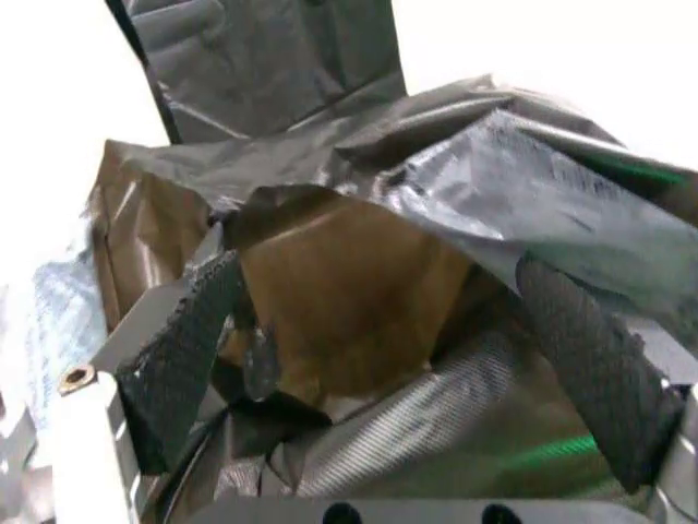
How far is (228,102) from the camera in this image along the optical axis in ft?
1.21

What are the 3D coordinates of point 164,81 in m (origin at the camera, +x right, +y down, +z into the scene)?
(-0.173, -0.128, 0.330)

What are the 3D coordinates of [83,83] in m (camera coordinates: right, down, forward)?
(-0.251, -0.128, 0.332)

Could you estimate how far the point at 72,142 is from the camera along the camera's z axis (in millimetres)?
333

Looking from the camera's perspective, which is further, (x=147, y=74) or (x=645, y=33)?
(x=645, y=33)

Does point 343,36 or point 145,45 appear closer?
point 145,45

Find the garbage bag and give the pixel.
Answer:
[458, 185]

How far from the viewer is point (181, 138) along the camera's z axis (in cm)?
34.4

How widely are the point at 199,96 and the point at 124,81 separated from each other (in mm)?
75

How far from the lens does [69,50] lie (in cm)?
32.4

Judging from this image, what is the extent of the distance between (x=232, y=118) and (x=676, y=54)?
2.027 ft

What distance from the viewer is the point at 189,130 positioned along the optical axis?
0.35 meters

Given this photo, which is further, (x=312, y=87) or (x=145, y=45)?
(x=312, y=87)

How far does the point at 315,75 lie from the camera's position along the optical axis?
0.42 m

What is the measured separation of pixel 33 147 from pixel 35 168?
14 mm

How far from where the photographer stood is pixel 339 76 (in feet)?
1.42

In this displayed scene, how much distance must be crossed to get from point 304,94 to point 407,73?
0.19 m

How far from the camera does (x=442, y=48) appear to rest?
561 millimetres
